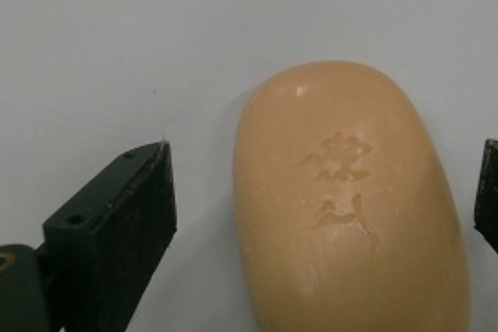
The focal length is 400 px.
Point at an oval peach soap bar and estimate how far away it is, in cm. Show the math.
Location: (351, 236)
Opposite edges: (238, 233), (451, 200)
Size in the image = √((451 − 238)² + (233 − 200)²) = 216 px
Real size ≈ 5.6 cm
Distance from the camera = focal length × real size / size in the image = 400 × 5.6 / 216 = 10.4 cm
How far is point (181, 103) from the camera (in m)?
0.14
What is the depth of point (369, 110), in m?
0.11
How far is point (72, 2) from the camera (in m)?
0.17
